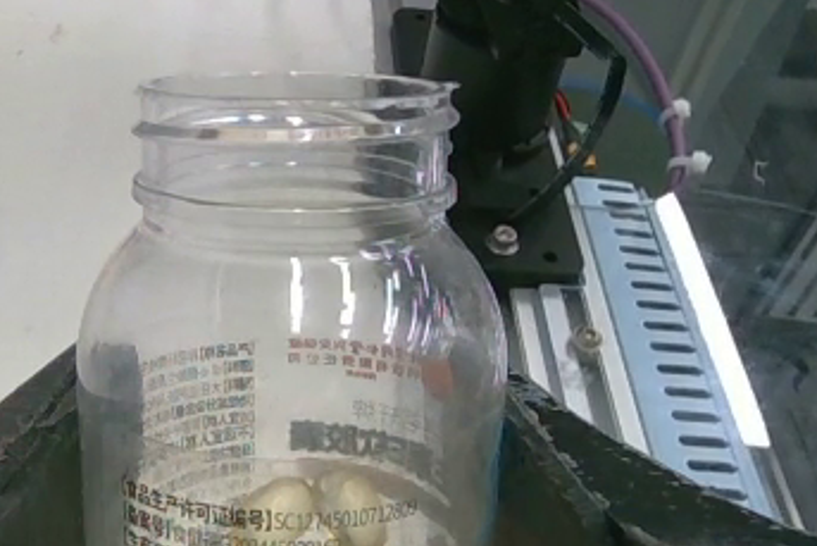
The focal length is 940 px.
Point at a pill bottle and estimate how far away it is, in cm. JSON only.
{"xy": [291, 361], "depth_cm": 9.5}
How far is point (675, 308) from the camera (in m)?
0.389
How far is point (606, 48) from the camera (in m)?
0.384
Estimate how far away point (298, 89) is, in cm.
9.4
